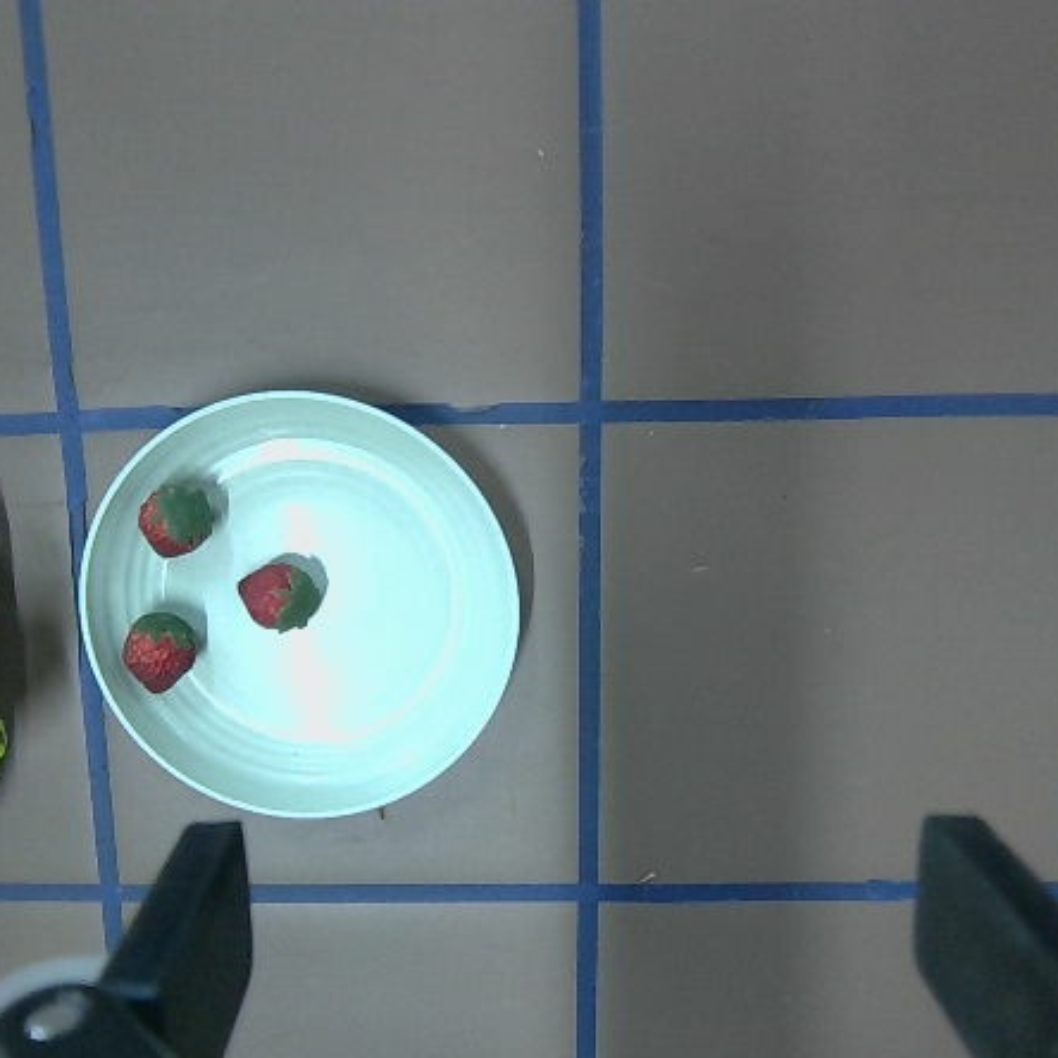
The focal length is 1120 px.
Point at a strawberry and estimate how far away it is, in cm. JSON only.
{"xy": [160, 644], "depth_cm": 49.1}
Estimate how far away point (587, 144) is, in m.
0.48
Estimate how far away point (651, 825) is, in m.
0.54
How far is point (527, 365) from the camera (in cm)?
49.6
